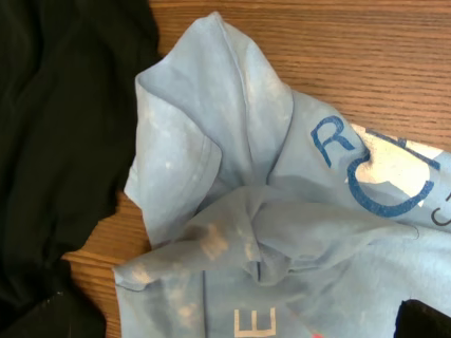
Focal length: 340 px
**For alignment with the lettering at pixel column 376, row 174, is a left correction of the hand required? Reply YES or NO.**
NO.

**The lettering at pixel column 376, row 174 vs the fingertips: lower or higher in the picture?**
The lettering at pixel column 376, row 174 is higher in the picture.

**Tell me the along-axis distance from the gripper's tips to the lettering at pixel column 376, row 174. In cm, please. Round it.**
Looks like 15 centimetres.

